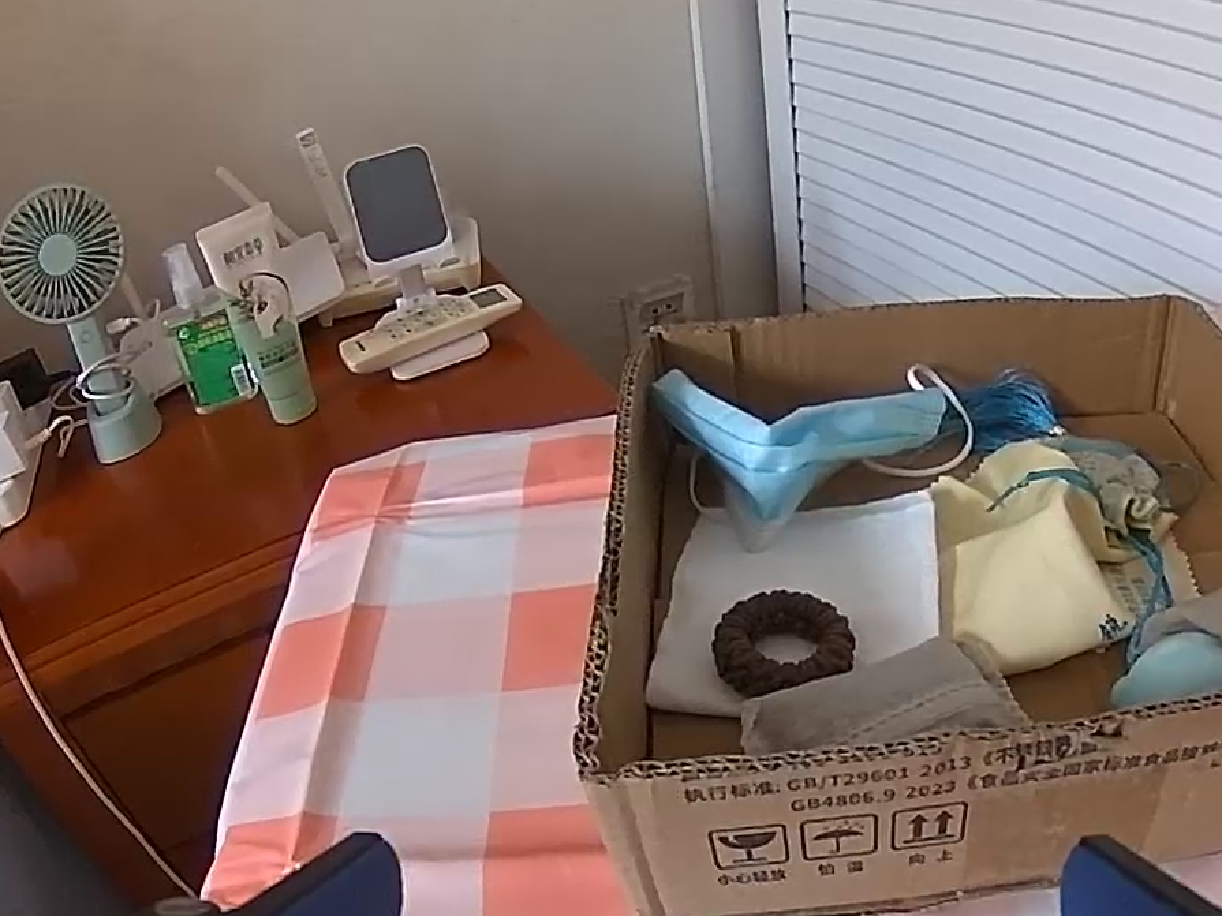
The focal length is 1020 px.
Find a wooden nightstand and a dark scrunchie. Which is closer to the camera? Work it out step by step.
Wooden nightstand: pixel (139, 582), depth ≈ 55.1 cm
Dark scrunchie: pixel (777, 613), depth ≈ 34.6 cm
Compare the depths: 34.6 < 55.1
Closer: dark scrunchie
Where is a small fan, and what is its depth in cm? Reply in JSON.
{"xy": [56, 255], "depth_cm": 58.1}
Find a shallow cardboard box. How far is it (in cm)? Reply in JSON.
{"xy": [709, 829], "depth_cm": 26.2}
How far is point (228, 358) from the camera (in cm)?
67.6
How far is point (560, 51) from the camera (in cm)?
86.7
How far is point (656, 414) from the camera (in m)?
0.429
